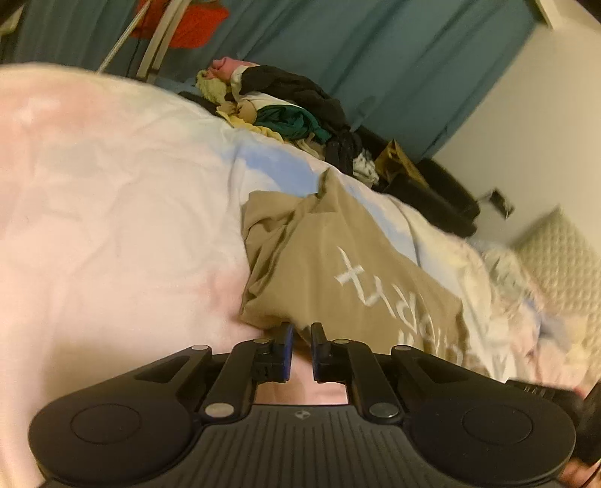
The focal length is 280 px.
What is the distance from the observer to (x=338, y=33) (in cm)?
112.5

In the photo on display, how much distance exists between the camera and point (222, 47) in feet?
3.56

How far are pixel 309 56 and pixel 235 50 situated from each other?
39.2 cm

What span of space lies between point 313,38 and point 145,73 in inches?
34.58

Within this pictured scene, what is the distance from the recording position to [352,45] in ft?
3.88

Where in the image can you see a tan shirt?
(338, 262)

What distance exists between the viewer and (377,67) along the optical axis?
50.00 inches

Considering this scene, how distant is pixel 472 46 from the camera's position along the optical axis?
115.0 cm

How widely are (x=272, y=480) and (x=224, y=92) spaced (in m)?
1.26

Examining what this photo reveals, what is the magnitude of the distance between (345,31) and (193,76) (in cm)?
84.3

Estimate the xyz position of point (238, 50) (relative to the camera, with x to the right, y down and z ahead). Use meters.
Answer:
(-0.329, -1.065, 1.117)

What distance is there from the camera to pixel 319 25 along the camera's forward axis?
3.547 feet

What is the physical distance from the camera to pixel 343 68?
128.0cm

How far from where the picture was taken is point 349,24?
1.09 metres

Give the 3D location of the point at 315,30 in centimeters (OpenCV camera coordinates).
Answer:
(6.5, -118.9, 110.1)
